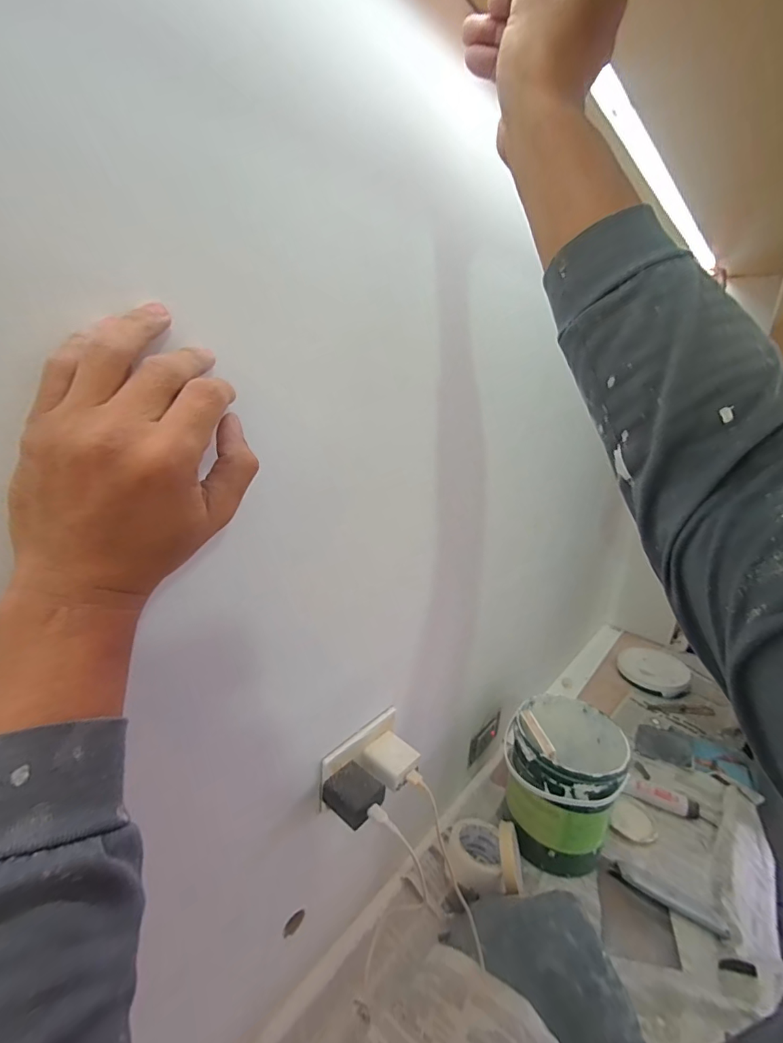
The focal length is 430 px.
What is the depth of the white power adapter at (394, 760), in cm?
51.2
